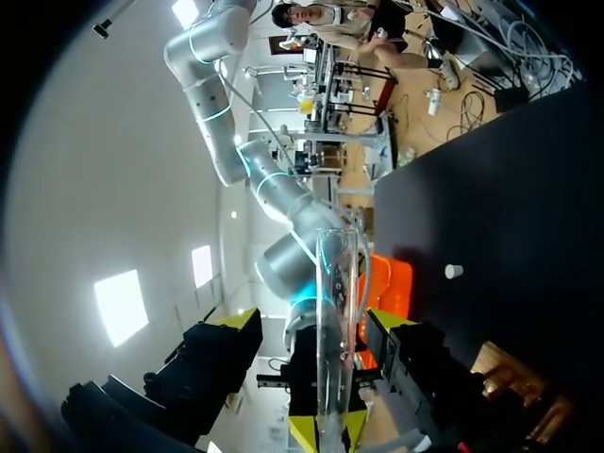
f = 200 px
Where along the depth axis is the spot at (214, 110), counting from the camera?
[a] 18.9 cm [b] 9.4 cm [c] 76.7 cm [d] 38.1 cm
d
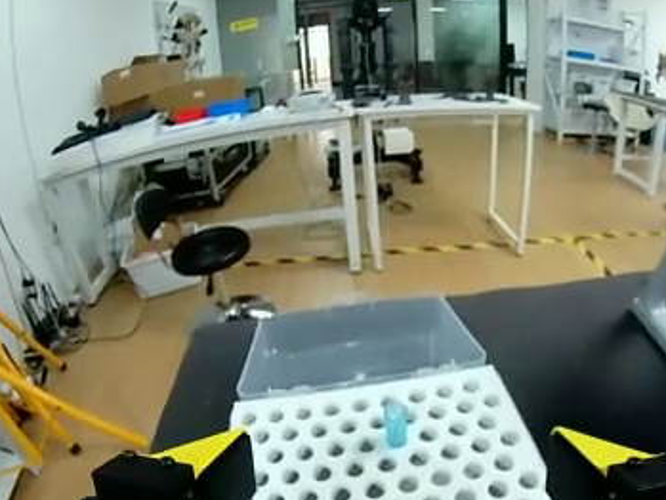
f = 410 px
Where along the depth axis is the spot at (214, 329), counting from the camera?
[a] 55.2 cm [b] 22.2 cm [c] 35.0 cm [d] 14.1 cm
c
